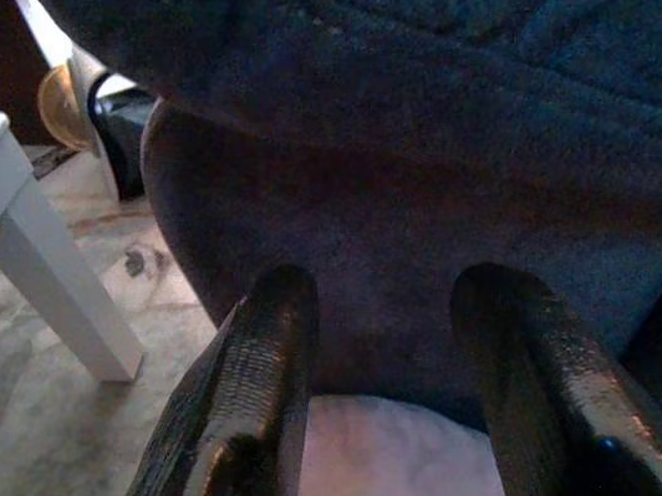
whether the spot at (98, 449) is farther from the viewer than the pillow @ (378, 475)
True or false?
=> True.
